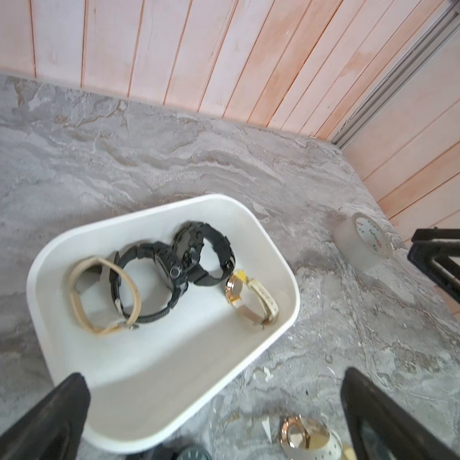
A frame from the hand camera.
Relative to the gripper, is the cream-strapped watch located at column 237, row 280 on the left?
No.
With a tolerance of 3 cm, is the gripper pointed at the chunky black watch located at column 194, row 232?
No.
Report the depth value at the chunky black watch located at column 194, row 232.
28 cm.
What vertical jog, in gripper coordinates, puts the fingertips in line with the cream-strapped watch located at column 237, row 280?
Down 10 cm.
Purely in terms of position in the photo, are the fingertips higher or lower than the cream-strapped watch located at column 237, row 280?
Lower.
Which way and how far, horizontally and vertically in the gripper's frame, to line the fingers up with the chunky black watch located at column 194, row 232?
Left 2 cm; down 4 cm.
